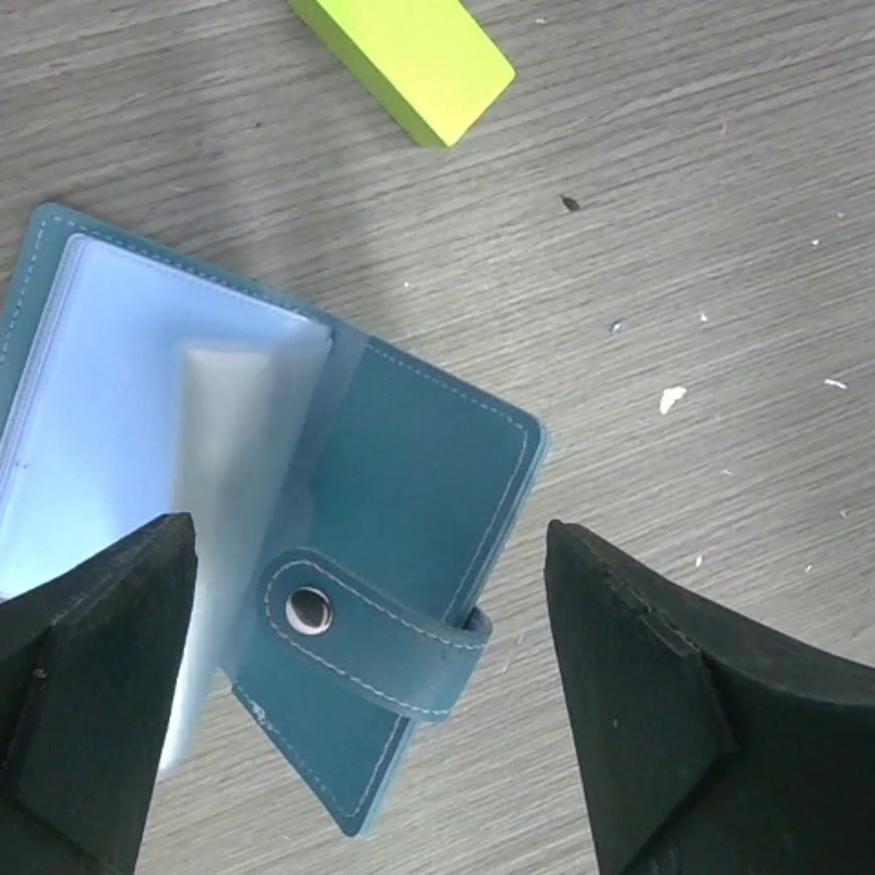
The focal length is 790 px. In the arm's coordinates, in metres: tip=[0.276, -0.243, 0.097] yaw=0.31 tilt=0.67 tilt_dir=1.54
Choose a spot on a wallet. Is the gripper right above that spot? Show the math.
Wallet: at (179, 392)
Where the gripper would land: (315, 464)
Offset right in the image ≈ -0.031 m
Offset up in the image ≈ 0.017 m
Image right, in the arm's axes = (cos(yaw), sin(yaw)) = (cos(0.31), sin(0.31)) = (0.952, 0.305)
Image up, in the arm's axes = (-sin(yaw), cos(yaw)) = (-0.305, 0.952)
Move = offset right * image right + offset up * image up = -0.031 * (0.952, 0.305) + 0.017 * (-0.305, 0.952) = (-0.035, 0.007) m
New position = tip + move = (0.276, -0.243) + (-0.035, 0.007) = (0.241, -0.236) m
Length of the move = sqrt((-0.035)^2 + 0.007^2) = 0.036 m
Lined up (within 0.02 m)? 0.036 >= 0.02, so no
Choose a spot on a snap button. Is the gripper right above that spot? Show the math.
Snap button: at (308, 609)
Where the gripper would land: (315, 464)
Offset right in the image ≈ -0.010 m
Offset up in the image ≈ -0.017 m
Image right, in the arm's axes = (cos(yaw), sin(yaw)) = (cos(0.31), sin(0.31)) = (0.952, 0.305)
Image up, in the arm's axes = (-sin(yaw), cos(yaw)) = (-0.305, 0.952)
Move = offset right * image right + offset up * image up = -0.010 * (0.952, 0.305) + (-0.017) * (-0.305, 0.952) = (-0.004, -0.019) m
New position = tip + move = (0.276, -0.243) + (-0.004, -0.019) = (0.272, -0.262) m
Length of the move = sqrt((-0.004)^2 + (-0.019)^2) = 0.019 m
Lined up (within 0.02 m)? 0.019 < 0.02, so yes
